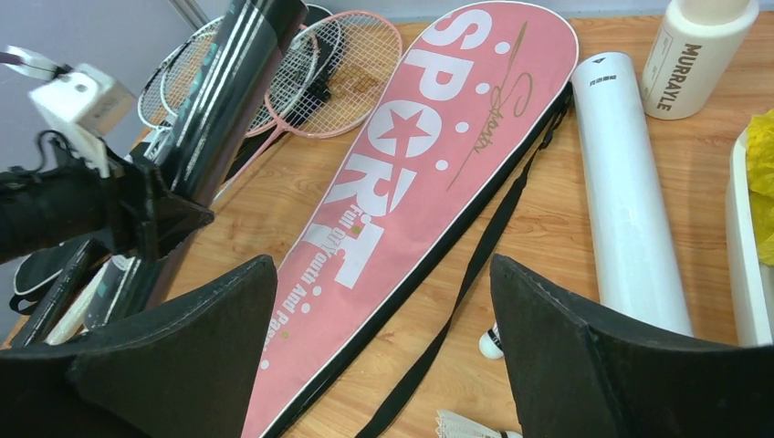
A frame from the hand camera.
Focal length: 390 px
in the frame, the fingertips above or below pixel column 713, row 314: above
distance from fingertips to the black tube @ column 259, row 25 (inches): 12
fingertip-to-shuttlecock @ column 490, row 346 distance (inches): 11
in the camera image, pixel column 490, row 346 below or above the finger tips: below
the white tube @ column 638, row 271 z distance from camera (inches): 13
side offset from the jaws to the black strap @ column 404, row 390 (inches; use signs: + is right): +1
